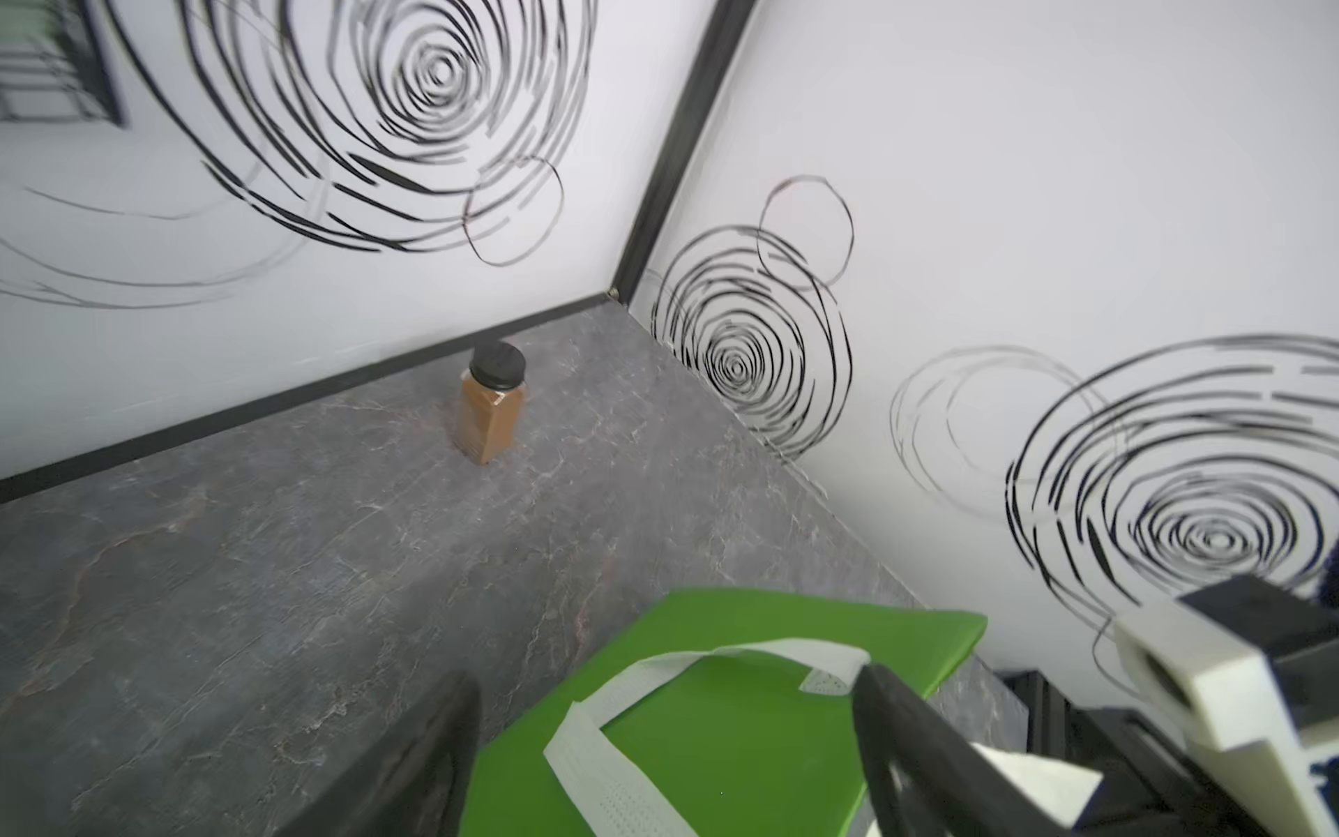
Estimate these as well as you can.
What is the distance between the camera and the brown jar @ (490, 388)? Close to 14.8 inches.
